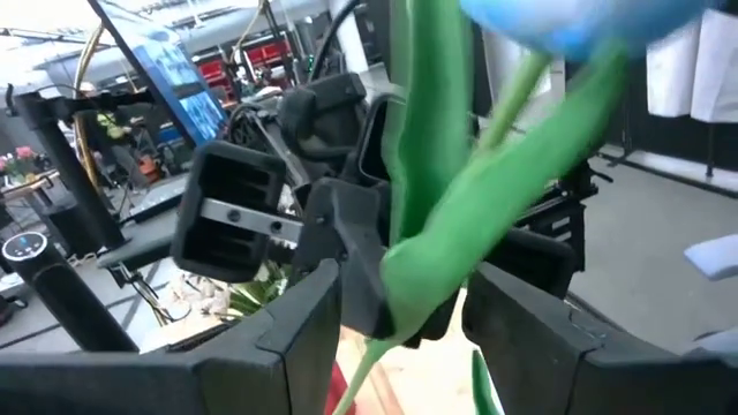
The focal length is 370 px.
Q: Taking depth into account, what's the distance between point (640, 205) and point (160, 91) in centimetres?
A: Point (160, 91) lies at a distance from point (640, 205) of about 241.4 centimeters.
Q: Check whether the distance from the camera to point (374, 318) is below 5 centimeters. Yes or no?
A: No.
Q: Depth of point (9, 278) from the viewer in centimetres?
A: The scene depth at point (9, 278) is 301.8 centimeters.
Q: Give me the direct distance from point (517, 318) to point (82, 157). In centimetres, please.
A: From point (517, 318) to point (82, 157) it is 112.4 centimeters.
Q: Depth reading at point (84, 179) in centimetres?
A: In camera coordinates, point (84, 179) has a depth of 89.4 centimeters.
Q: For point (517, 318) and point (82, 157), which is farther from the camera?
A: When point (517, 318) and point (82, 157) are compared by camera distance, the farther is point (82, 157).
